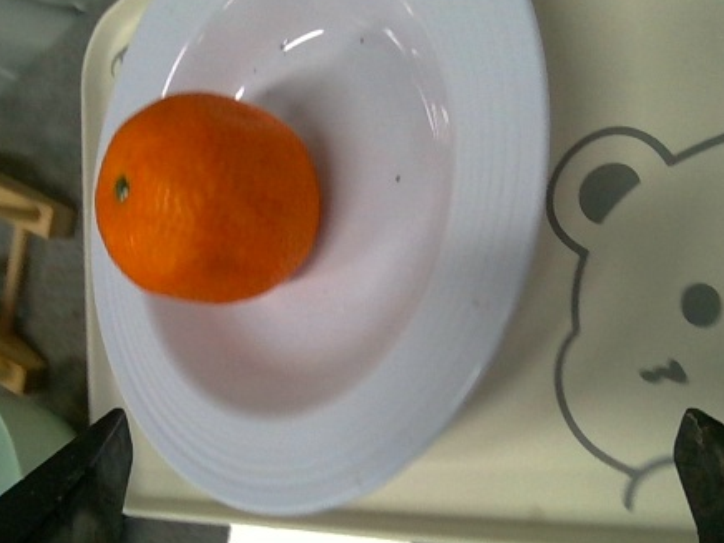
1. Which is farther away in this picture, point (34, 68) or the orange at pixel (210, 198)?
point (34, 68)
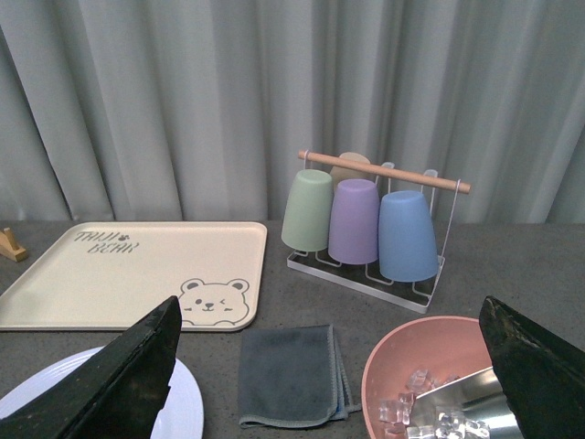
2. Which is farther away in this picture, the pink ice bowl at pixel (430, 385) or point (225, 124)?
point (225, 124)
